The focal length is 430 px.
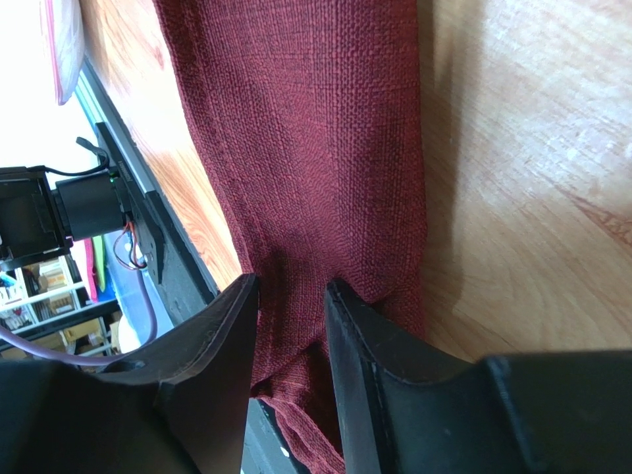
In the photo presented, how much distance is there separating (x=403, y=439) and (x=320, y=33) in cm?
8.8

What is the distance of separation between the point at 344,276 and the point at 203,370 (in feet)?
0.216

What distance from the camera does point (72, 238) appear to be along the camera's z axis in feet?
1.316

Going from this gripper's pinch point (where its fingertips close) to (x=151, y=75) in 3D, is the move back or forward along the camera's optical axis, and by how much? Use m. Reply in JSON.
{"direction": "forward", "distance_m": 0.133}

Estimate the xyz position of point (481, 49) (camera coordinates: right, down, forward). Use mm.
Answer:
(35, -39, 90)

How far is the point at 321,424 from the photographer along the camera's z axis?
0.494 feet

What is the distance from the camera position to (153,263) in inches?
15.80

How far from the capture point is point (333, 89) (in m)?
0.103

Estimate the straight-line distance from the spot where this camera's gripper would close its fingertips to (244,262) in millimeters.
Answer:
22

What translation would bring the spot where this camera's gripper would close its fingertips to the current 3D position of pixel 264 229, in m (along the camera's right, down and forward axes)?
(-0.011, -0.019, 0.002)

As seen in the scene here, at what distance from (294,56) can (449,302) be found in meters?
0.078

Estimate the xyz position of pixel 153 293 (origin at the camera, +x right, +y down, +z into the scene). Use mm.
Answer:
(-182, 64, 468)

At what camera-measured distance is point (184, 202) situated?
11.81 inches

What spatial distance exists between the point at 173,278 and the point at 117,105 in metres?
0.173

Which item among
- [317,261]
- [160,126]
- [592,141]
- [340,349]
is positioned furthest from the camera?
[160,126]

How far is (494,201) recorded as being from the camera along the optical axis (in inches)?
3.84

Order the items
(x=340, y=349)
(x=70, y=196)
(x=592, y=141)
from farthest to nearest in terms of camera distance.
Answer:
(x=70, y=196)
(x=340, y=349)
(x=592, y=141)

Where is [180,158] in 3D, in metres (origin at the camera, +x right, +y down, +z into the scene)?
(-0.091, -0.052, 0.281)

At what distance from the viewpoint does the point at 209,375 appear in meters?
0.064

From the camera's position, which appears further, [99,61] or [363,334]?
[99,61]

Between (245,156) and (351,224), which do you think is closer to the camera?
(351,224)

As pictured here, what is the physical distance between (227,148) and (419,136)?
6.8 cm

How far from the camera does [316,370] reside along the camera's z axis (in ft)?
0.510

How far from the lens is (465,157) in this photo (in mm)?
100

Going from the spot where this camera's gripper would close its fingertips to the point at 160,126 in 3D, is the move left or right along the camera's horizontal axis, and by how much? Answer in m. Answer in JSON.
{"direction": "left", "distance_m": 0.104}

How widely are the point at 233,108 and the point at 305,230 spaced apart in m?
0.047

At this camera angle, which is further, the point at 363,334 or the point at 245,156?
the point at 245,156
